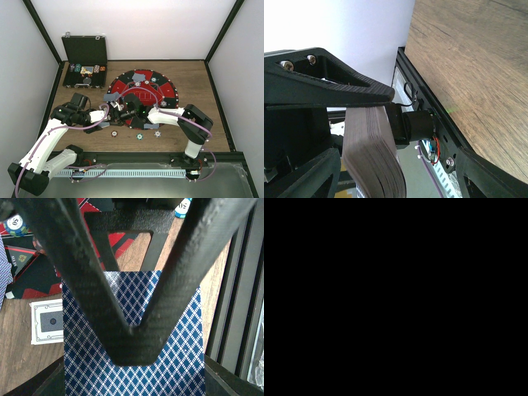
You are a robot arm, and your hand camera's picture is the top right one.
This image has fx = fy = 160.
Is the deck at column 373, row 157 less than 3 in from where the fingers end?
yes
